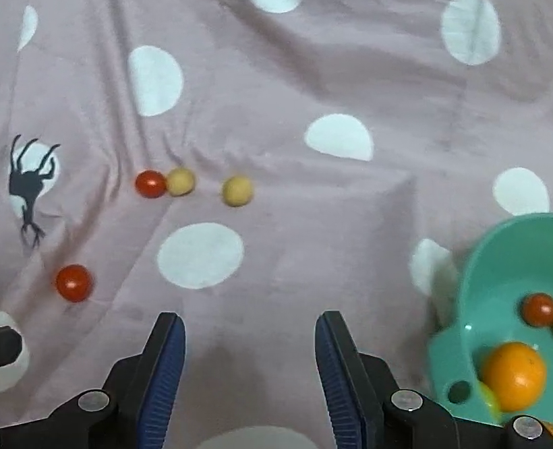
Tell which is farther away: the large orange citrus fruit located at <514, 375> or pixel <52, 340>. My answer is pixel <52, 340>.
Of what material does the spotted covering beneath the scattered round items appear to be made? It appears to be made of woven fabric.
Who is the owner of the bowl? The photo cannot show that.
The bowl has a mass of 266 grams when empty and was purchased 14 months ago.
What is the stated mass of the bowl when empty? The stated mass of the empty bowl is 266 grams.
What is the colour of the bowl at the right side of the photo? Teal green
